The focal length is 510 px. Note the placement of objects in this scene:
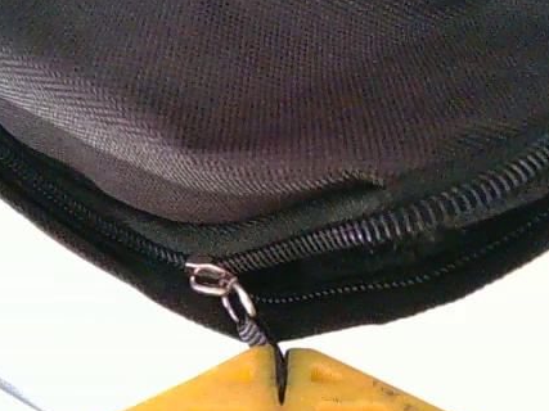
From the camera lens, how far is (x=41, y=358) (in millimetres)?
279

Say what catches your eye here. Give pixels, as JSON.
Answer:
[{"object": "metal slider", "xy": [206, 280]}]

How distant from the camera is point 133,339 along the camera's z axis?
0.26m

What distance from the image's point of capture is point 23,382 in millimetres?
286

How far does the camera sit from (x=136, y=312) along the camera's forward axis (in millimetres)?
255

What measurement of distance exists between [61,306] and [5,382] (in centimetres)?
6.5

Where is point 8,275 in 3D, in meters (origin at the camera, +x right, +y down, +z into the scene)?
(-0.143, 0.038, 0.274)

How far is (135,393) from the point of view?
10.45 inches

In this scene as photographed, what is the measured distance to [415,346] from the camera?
21.8 centimetres

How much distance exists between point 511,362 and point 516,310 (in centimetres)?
2.3

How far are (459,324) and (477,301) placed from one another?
13 millimetres

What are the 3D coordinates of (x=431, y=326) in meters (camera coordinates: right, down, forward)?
(0.066, 0.051, 0.214)

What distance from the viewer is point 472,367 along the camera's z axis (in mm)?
213

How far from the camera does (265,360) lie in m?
0.09
